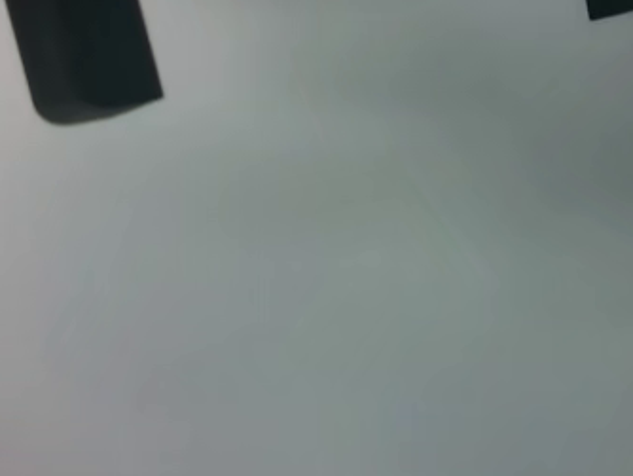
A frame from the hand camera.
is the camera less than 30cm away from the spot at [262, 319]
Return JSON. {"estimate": true}
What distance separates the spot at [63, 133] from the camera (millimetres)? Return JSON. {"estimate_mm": 233}
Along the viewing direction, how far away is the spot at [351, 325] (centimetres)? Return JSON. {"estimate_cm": 21.2}
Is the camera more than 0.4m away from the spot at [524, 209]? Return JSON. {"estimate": false}
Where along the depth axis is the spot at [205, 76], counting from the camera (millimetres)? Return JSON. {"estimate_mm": 238}
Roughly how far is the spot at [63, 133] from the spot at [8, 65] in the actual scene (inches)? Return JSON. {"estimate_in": 0.8}
